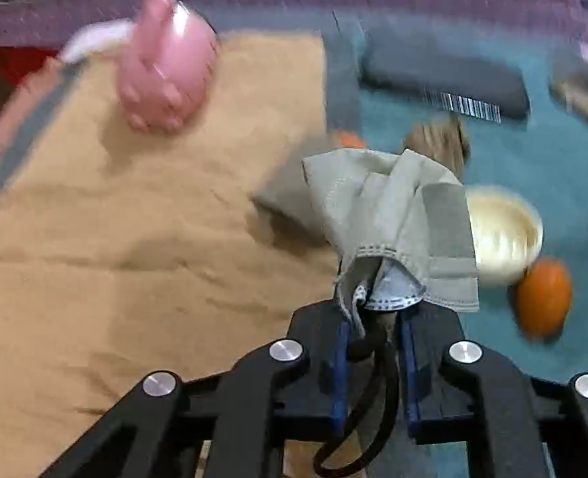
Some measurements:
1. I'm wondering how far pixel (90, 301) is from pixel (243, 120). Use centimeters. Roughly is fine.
approximately 17 centimeters
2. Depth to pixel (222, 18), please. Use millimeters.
approximately 393 millimeters
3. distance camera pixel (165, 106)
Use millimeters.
approximately 261 millimeters
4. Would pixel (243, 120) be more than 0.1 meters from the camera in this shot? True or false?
true
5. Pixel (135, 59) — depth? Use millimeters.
approximately 241 millimeters
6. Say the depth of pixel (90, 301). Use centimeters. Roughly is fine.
approximately 19 centimeters
